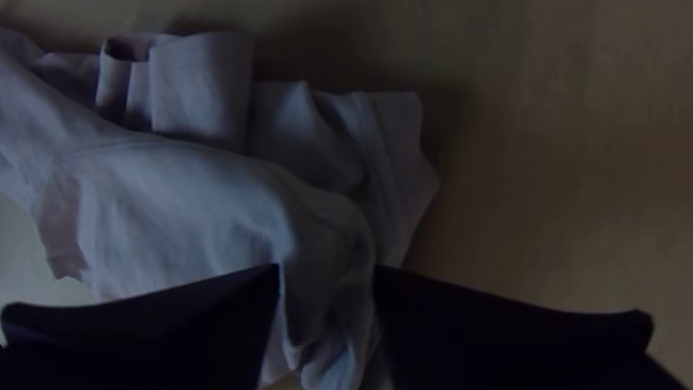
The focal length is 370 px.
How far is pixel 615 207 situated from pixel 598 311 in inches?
1.99

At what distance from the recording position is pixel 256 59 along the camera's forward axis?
0.164 m

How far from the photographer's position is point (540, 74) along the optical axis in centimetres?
13.3

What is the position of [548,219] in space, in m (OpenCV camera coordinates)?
(0.087, 0.011, 0.142)

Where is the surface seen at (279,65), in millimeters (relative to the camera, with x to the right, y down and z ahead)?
(-31, -60, 162)

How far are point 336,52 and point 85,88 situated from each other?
5.90 inches

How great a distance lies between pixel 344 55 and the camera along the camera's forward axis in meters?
0.153

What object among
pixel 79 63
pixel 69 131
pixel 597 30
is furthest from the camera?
pixel 79 63

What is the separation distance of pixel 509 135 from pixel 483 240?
0.152 ft

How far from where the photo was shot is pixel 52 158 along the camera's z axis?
0.488 feet

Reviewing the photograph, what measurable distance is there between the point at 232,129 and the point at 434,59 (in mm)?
87

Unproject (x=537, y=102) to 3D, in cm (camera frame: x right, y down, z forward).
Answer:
(8.0, -3.8, 13.5)

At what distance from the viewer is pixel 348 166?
0.420ft

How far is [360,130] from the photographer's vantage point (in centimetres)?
12.7

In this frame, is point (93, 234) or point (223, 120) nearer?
point (223, 120)

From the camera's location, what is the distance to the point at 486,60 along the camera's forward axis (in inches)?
5.44

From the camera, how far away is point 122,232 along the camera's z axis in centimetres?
15.0

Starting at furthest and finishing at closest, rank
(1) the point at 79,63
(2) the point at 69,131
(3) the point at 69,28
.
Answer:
(3) the point at 69,28, (1) the point at 79,63, (2) the point at 69,131

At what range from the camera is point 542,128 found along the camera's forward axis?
0.448 ft

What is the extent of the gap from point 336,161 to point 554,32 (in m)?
0.109

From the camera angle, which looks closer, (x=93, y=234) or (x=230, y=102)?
(x=230, y=102)

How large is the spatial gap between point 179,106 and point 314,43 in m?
0.066

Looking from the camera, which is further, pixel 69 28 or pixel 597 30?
pixel 69 28
